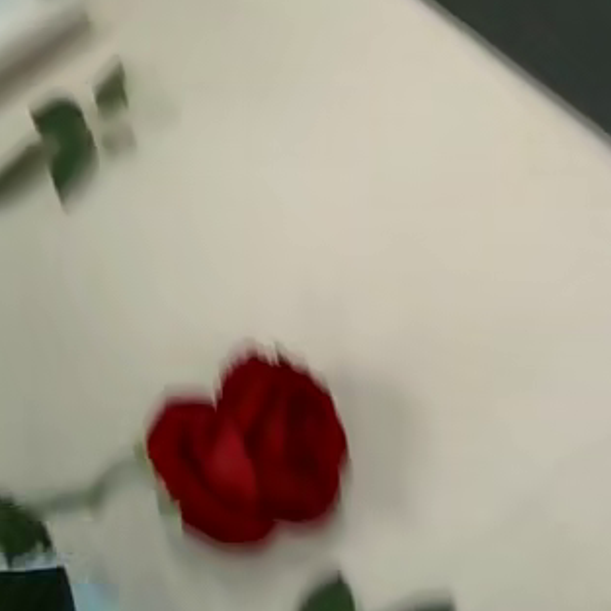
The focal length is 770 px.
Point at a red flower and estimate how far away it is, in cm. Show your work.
Position in the image: (250, 446)
Edge pixels: (172, 501), (335, 408)
Span in pixels = √((335 − 172)² + (501 − 408)²) = 188 px
Real span ≈ 8.6 cm
Depth = focal length × real span / span in pixels = 770 × 8.6 / 188 = 35.2 cm
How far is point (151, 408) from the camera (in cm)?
43.2
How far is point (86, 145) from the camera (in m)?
0.553
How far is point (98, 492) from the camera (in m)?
0.415
